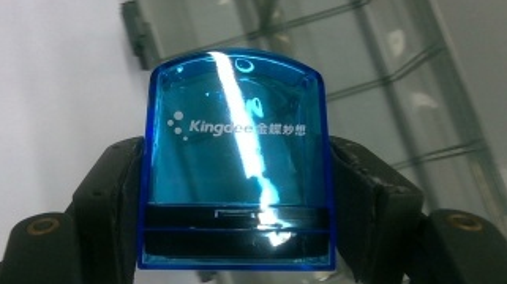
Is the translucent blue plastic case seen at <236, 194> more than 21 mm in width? Yes
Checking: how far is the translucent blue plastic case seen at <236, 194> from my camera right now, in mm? Around 78 mm
